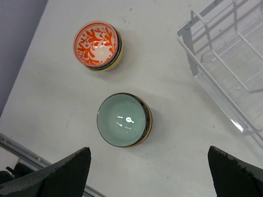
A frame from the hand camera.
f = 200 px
(1) narrower than 71 millimeters, the green bowl @ [123, 119]?
Solution: no
(2) What's the distance from my viewpoint to the rack @ [247, 65], in millimetres? Digits only.
Solution: 446
